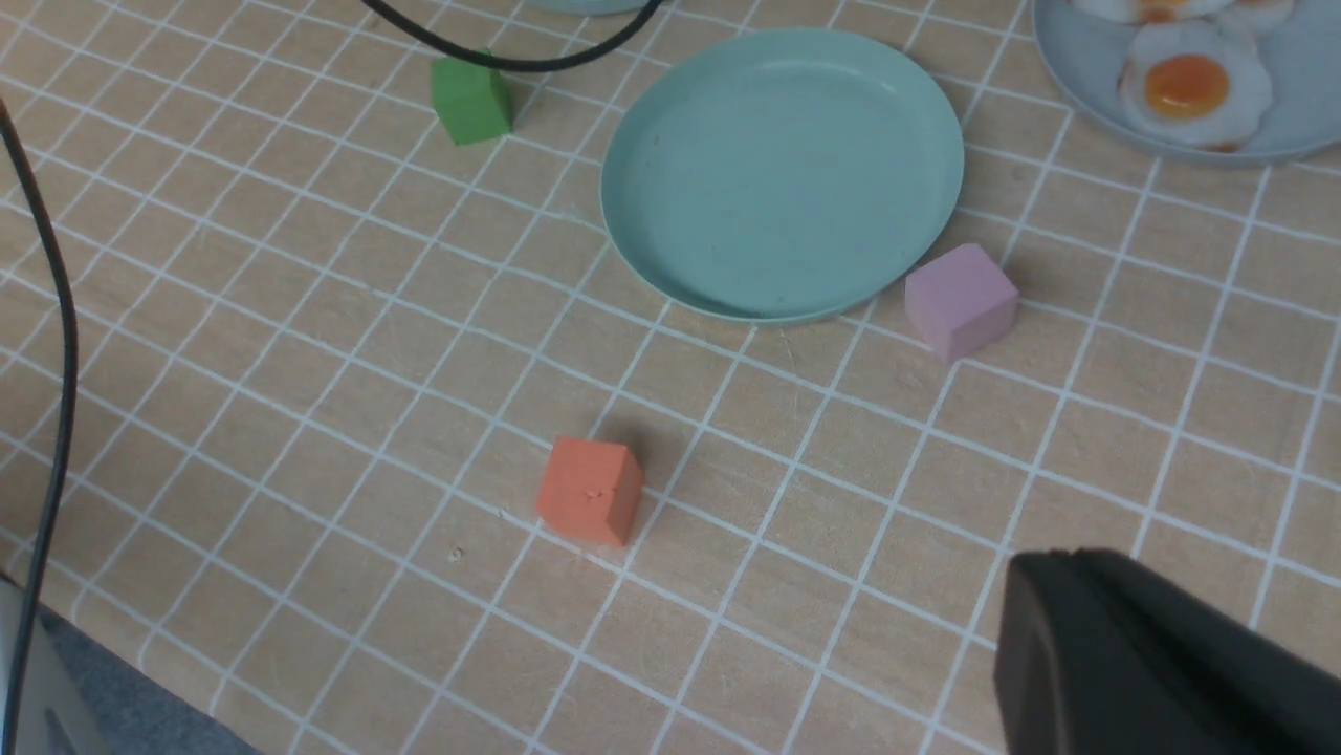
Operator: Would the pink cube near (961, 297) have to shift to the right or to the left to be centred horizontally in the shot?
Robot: Left
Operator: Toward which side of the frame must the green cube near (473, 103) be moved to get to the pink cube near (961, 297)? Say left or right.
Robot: Right
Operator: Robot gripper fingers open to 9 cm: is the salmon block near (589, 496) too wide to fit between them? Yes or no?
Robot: No
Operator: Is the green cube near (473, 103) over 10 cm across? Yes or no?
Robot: No
